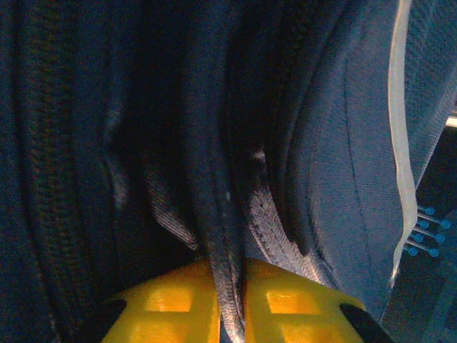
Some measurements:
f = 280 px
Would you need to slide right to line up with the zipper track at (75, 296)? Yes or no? no
